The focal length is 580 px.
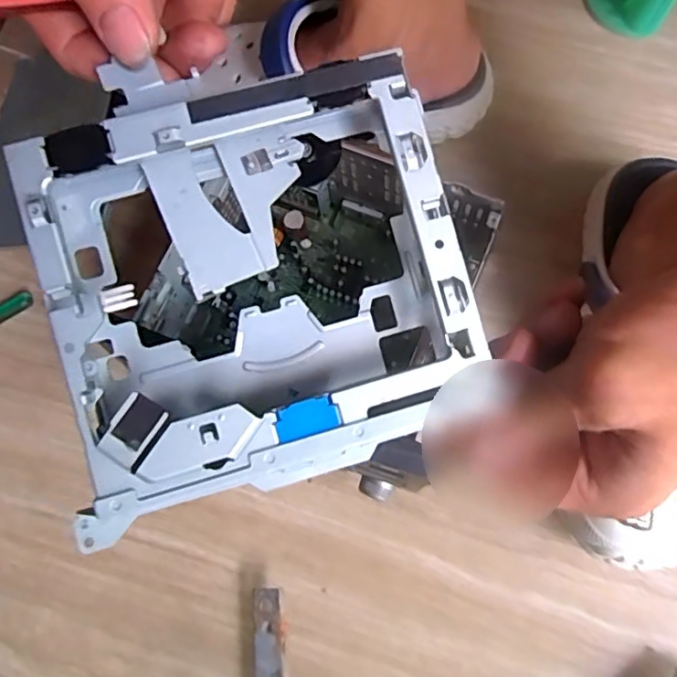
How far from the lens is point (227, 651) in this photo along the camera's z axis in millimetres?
411

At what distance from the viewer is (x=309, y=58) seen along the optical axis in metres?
0.382

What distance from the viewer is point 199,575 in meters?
0.426

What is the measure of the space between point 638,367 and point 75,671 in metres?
0.423

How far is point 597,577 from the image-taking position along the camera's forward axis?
39.6 centimetres

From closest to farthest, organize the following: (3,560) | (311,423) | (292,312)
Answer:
1. (311,423)
2. (292,312)
3. (3,560)

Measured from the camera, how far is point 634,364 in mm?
172

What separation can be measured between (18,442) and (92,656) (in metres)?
0.159

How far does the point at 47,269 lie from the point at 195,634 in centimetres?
31.3

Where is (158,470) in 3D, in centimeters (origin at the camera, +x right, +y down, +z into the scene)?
(-5.7, 4.1, 19.4)

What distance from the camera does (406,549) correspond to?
41.4 centimetres

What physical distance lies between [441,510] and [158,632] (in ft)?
0.689

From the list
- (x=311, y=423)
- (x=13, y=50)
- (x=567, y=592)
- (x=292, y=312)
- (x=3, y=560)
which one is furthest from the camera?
(x=13, y=50)

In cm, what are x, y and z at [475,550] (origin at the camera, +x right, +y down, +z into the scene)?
(9.6, 14.5, 41.0)

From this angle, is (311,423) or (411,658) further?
(411,658)

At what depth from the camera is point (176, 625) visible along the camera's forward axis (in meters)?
0.421

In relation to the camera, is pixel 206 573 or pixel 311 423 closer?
pixel 311 423

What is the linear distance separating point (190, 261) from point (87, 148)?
0.162ft

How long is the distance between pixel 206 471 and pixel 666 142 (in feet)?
1.468

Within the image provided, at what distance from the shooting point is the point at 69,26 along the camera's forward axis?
0.714ft

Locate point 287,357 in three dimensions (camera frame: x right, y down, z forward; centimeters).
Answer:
(-1.9, 0.6, 22.0)

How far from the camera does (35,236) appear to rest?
19.5 cm
